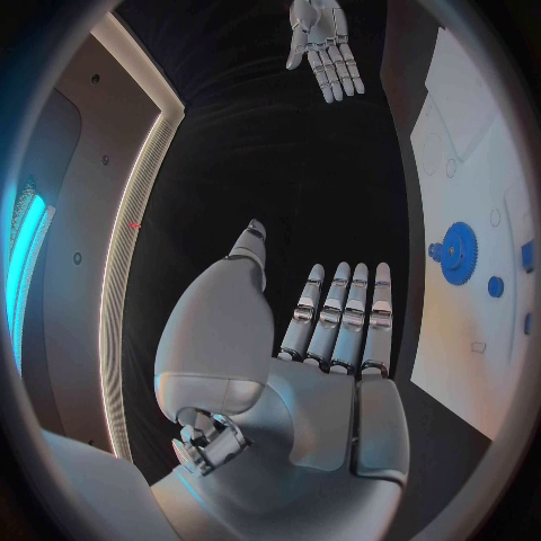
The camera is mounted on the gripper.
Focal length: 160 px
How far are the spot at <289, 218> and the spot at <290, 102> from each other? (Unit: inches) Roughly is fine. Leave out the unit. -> 27
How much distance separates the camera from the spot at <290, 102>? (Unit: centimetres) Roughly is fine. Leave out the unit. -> 75
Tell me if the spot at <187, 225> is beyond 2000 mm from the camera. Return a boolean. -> False
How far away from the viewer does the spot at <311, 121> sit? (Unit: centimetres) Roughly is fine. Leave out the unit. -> 68
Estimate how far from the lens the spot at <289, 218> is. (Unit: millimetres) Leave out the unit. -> 659
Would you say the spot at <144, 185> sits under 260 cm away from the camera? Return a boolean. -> True
